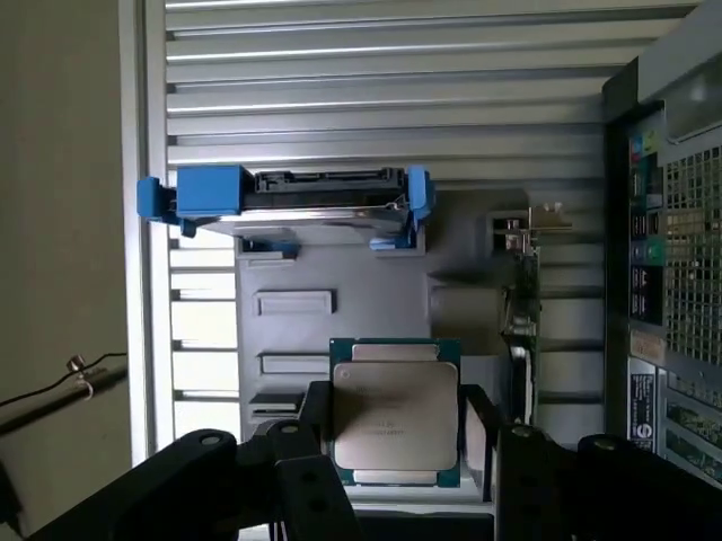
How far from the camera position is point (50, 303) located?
48.53 inches

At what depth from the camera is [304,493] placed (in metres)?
0.077

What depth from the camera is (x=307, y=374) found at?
32.1cm

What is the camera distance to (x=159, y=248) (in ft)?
1.114

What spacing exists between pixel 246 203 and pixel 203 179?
19 mm

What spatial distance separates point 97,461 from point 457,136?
54.88 inches

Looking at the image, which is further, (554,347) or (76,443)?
(76,443)

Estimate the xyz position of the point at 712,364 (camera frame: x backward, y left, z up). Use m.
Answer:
(-0.225, -0.181, -0.046)

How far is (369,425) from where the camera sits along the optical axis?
0.449 ft

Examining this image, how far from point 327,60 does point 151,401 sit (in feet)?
0.966

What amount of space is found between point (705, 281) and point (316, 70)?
0.919 feet

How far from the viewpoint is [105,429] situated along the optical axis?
1.247 meters

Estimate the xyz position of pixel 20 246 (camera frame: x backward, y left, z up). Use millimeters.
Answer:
(-1238, 958, 83)

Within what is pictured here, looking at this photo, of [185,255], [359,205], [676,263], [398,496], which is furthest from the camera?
[185,255]

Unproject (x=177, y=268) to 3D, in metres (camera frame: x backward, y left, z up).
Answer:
(-0.342, 0.141, 0.005)

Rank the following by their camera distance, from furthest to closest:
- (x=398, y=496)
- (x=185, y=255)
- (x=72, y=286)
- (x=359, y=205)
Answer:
1. (x=72, y=286)
2. (x=185, y=255)
3. (x=398, y=496)
4. (x=359, y=205)

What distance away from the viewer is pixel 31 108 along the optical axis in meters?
1.226

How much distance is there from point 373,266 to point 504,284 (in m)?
0.094

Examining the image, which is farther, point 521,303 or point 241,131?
point 241,131

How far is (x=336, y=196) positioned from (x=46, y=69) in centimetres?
145.6

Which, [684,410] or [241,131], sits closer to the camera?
[684,410]

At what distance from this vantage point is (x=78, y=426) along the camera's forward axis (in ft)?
4.117

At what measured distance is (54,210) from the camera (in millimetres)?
1224
